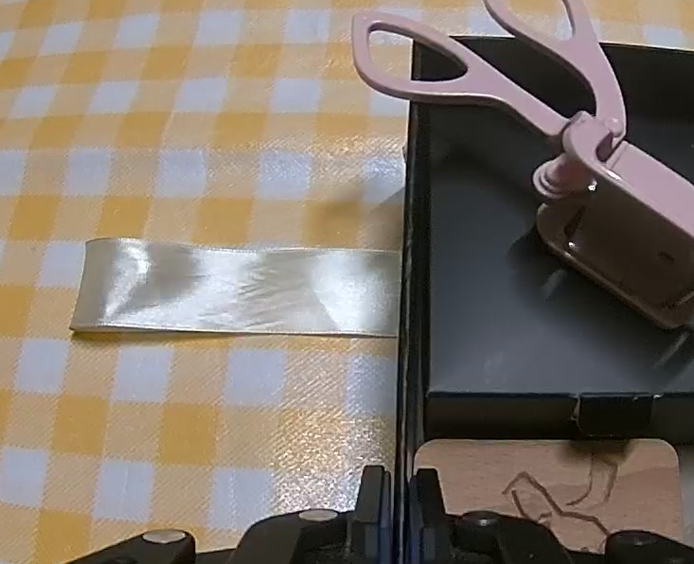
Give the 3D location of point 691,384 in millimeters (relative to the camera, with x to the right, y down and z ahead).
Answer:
(89, 26, 167)

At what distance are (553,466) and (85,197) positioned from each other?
0.639 feet

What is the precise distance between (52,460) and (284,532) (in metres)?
0.14

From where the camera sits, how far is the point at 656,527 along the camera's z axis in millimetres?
170

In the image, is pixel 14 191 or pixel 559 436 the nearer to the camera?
pixel 559 436

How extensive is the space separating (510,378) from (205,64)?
191 mm

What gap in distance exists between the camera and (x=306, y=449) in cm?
21.3

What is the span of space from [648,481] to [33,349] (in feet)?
0.67

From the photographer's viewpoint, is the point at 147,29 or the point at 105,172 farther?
the point at 147,29

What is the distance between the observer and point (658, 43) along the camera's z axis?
27.7cm

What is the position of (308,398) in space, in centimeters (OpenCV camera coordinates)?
(-1.2, 3.7, 22.0)

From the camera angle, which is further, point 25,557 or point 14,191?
point 14,191

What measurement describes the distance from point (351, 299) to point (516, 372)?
2.95 inches

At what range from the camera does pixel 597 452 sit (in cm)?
18.1

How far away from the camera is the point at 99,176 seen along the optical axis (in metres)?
0.26

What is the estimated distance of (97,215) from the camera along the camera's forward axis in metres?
0.26

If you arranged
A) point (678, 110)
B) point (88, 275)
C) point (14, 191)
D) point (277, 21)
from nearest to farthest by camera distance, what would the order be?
point (678, 110)
point (88, 275)
point (14, 191)
point (277, 21)

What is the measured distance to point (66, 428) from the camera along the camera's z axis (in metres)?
0.22

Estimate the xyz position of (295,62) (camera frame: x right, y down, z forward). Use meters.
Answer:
(-0.022, -0.090, 0.282)

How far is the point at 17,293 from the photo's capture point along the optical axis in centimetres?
24.4

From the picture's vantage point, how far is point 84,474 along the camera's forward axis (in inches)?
8.40

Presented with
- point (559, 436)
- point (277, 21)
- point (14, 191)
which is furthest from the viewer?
point (277, 21)

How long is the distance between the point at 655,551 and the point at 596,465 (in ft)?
0.33
